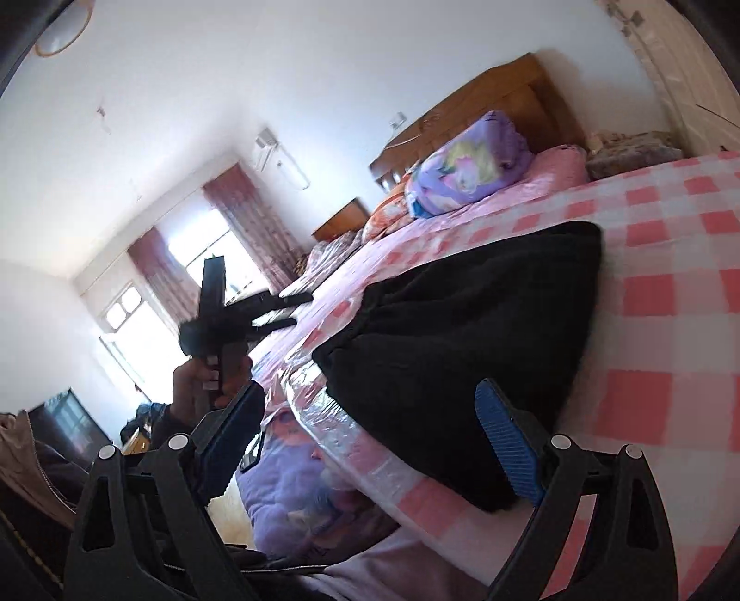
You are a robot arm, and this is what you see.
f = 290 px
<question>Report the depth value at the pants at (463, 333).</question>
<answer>24.4 cm</answer>
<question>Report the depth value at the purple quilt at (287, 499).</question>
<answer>40.5 cm</answer>
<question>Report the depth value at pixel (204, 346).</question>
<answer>27.5 cm</answer>
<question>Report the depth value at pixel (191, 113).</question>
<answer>239.0 cm</answer>
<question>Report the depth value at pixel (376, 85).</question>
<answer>177.1 cm</answer>
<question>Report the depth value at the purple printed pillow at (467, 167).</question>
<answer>114.1 cm</answer>
